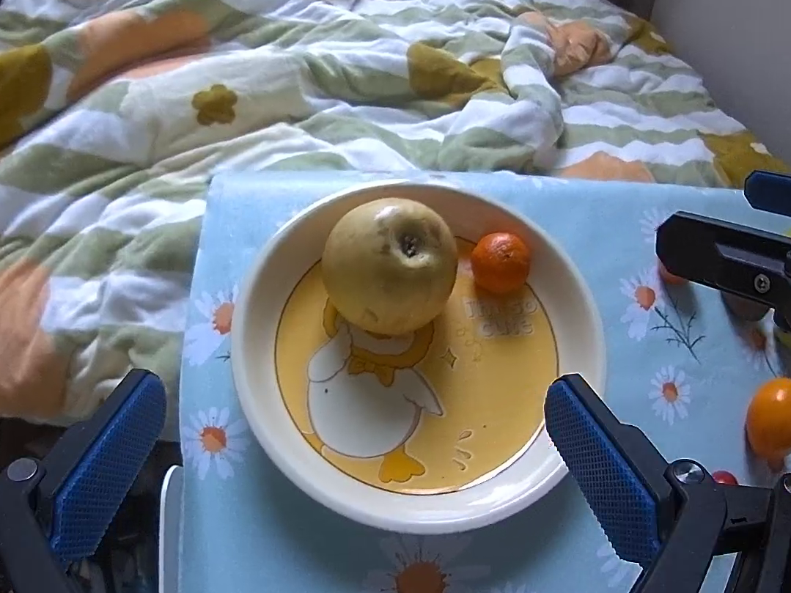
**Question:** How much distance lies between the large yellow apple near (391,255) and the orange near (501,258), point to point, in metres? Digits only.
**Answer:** 0.077

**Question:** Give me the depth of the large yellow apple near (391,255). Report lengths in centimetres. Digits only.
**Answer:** 21.1

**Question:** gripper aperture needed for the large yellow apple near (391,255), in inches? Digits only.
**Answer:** 2.7

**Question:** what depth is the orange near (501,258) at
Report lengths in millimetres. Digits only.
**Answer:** 250

